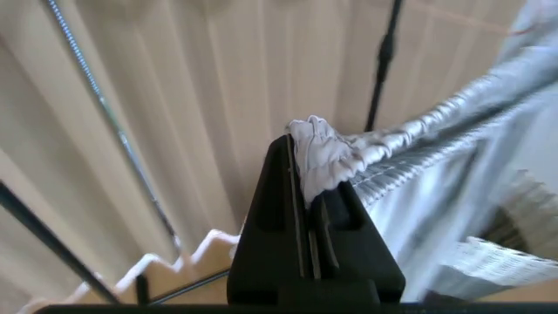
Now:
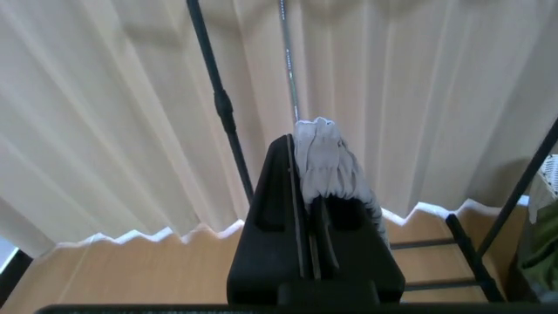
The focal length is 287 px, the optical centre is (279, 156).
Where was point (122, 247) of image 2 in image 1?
out of view
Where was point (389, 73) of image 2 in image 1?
[222, 75]
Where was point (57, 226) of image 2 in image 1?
out of view
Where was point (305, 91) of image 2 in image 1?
[122, 103]
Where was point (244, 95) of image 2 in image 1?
[38, 117]
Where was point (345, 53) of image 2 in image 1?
[163, 55]
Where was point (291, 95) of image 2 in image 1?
[105, 111]
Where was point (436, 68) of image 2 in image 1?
[265, 66]
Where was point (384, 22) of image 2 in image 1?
[200, 18]
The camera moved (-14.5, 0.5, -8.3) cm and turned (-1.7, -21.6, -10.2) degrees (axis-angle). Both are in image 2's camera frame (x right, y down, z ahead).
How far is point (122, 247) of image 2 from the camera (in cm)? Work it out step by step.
In image 1: out of view, so can't triangulate
Estimated depth ≈ 138.6 cm
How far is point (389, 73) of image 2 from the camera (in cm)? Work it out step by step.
In image 1: (222, 75)
Lens distortion: small
With the camera's turn undone = (222, 75) rotated by (1.7, 21.6, 10.2) degrees = (347, 66)
Disparity in x = 347 - 389 = -42 px
Pixels from centre = 347 - 279 = 68 px
Depth = (focal length · move right - pixels from centre · move ahead) / disparity = (287 · (-14.5) - 68 · (-8.3)) / (-42) = (-4161.5 - (-564.4)) / (-42) = -3597.1 / (-42) = 85.6 cm
